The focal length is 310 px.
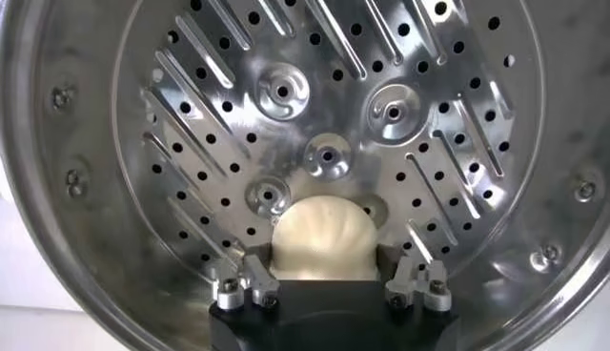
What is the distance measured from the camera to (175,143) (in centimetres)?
20.9

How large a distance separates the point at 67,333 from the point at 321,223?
44.5 cm

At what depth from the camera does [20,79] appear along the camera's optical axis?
0.128 meters

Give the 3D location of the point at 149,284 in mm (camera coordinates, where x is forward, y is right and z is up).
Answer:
(200, -103, -70)

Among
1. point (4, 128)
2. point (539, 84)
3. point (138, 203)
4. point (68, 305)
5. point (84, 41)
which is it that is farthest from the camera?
point (68, 305)

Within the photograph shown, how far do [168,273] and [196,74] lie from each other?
136mm

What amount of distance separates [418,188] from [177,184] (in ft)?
0.556

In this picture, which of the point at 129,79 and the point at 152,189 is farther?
the point at 152,189

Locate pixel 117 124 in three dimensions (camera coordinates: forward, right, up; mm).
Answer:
(193, -119, 33)

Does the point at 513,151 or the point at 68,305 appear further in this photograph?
the point at 68,305

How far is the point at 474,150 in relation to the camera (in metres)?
0.208

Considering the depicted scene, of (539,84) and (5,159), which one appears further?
(539,84)

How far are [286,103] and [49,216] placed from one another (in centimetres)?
13.8

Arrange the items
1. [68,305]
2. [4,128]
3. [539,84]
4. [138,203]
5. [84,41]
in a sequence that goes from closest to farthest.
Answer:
[4,128], [84,41], [539,84], [138,203], [68,305]

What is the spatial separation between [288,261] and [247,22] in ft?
0.501

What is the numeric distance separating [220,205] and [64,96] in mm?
110

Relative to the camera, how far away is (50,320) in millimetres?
446

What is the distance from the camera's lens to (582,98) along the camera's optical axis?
16.8cm

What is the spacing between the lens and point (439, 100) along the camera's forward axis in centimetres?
19.6

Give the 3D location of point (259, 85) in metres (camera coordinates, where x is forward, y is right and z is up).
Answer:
(0.193, -0.030, 0.057)

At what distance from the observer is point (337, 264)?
0.210 metres

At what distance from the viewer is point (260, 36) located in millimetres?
183

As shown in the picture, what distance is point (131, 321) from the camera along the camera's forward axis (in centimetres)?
17.1
